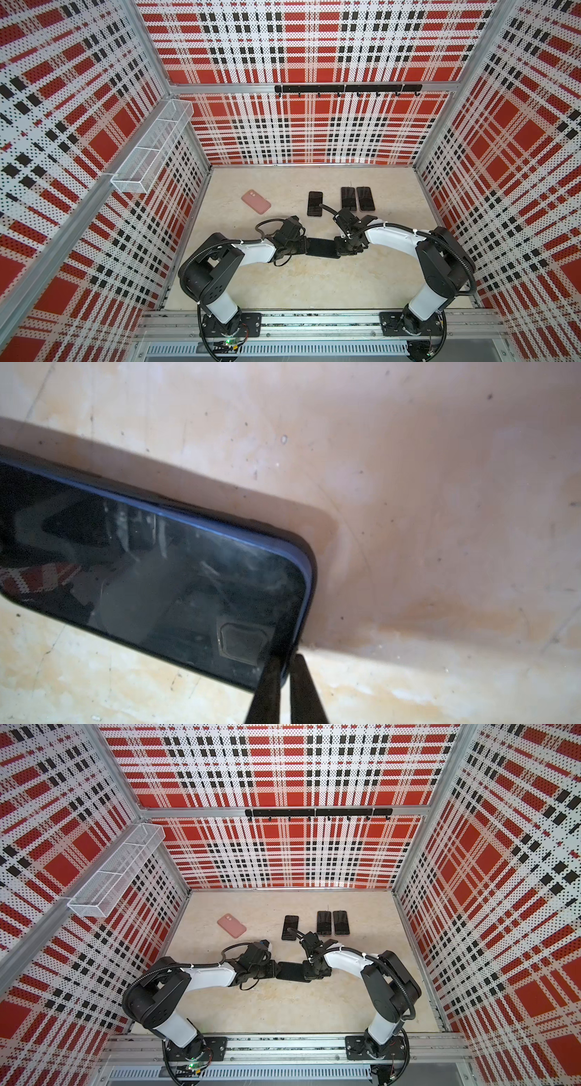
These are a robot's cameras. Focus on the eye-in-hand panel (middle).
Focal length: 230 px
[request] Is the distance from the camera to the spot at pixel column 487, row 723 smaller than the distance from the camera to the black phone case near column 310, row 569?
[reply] no
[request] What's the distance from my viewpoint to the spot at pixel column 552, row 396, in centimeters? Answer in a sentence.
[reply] Looking through the camera, the spot at pixel column 552, row 396 is about 6.4 cm away.
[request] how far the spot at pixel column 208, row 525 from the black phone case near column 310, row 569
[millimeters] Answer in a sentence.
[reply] The real-world distance between the spot at pixel column 208, row 525 and the black phone case near column 310, row 569 is approximately 38 mm.
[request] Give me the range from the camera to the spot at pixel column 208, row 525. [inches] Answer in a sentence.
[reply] The spot at pixel column 208, row 525 lies at roughly 3.2 in from the camera.
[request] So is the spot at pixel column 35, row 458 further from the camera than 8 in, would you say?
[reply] no
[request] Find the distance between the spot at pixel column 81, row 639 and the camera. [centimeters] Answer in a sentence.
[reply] The spot at pixel column 81, row 639 sits 12.9 cm from the camera.
